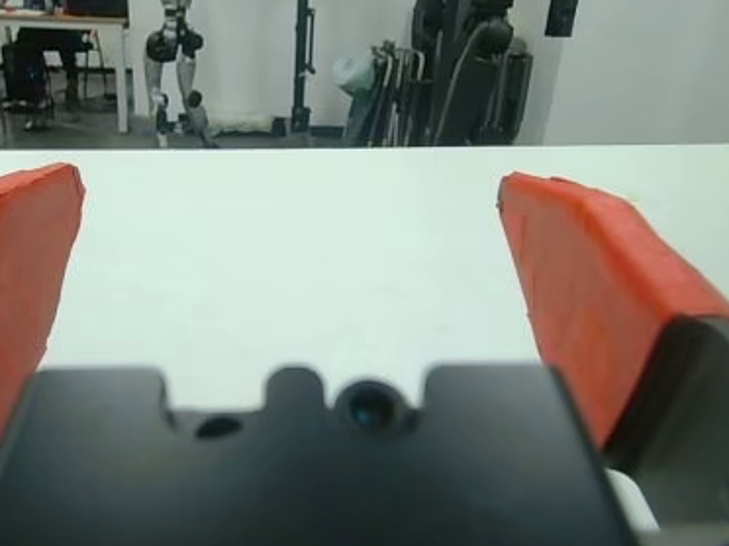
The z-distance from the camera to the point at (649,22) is 2495 millimetres.
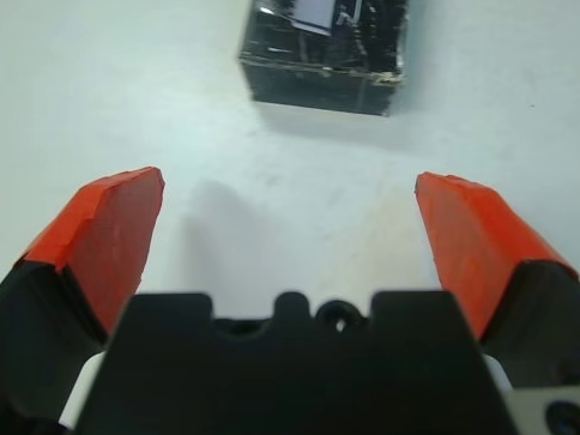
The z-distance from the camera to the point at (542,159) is 132 millimetres.
